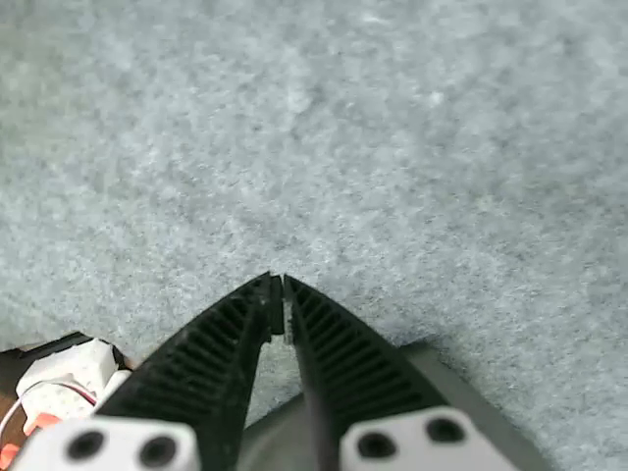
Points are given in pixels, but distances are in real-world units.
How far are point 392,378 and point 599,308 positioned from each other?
15.2 cm

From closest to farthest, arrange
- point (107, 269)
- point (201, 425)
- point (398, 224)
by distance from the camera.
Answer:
point (201, 425), point (398, 224), point (107, 269)

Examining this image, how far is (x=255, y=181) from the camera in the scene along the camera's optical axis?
0.181 metres

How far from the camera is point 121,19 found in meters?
0.155

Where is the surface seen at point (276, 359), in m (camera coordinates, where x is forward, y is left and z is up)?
(0.231, 0.017, -0.068)

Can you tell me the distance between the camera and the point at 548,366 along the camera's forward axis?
21.8 centimetres

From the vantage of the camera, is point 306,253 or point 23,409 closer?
point 306,253

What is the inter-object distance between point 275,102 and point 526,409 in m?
0.203

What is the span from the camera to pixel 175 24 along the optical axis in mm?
154

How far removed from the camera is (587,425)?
0.236 meters

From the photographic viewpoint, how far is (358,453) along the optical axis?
7.4 centimetres

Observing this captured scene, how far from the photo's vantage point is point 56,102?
173 mm

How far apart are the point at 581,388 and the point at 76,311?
0.256 m

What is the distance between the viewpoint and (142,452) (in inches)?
2.87

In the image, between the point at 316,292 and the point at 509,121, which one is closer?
the point at 316,292

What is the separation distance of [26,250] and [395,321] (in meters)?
0.176

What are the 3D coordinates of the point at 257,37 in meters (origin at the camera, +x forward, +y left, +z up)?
(0.154, 0.017, 0.066)

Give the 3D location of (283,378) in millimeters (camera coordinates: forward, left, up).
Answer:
(238, 14, -80)

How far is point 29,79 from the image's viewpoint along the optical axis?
0.554 feet

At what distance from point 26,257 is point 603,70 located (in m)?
0.248

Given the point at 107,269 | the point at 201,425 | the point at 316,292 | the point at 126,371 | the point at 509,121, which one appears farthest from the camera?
the point at 126,371

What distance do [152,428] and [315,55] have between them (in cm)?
12.5

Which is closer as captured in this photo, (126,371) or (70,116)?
(70,116)
